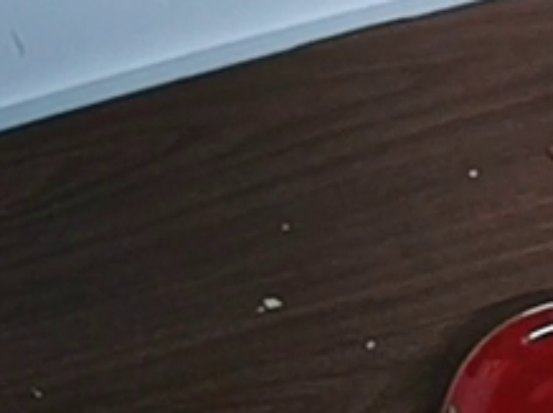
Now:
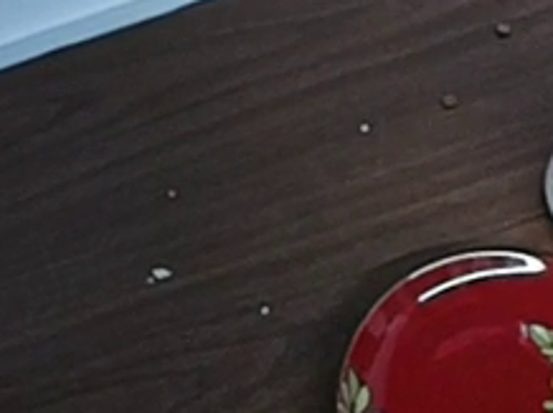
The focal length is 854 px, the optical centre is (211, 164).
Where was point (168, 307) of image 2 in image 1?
[277, 337]
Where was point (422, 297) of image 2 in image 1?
[523, 340]
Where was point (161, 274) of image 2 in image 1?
[271, 304]
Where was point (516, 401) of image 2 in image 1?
out of view
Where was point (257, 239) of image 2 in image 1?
[366, 275]
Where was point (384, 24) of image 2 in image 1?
[494, 72]
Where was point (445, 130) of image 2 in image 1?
[550, 179]
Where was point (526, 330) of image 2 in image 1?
out of view
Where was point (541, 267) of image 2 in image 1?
out of view
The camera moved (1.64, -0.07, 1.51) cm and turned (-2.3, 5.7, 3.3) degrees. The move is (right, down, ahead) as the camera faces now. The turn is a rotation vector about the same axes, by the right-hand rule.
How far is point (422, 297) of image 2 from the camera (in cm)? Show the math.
Match in image 1: (523, 340)
Lens distortion: too large to triangulate
Estimated depth ≈ 38.1 cm
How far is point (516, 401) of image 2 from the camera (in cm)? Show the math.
Match in image 1: out of view, so can't triangulate
Estimated depth ≈ 35.5 cm
